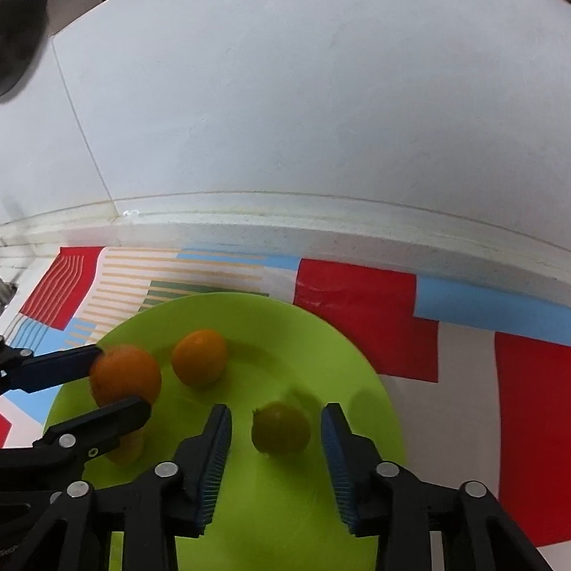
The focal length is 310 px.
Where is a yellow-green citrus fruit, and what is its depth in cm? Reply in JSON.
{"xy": [280, 428], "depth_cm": 12.9}
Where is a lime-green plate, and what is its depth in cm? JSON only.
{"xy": [296, 336], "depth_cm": 18.1}
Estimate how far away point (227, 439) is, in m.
0.108
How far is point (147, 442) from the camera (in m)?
0.163
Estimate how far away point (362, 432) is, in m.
0.143
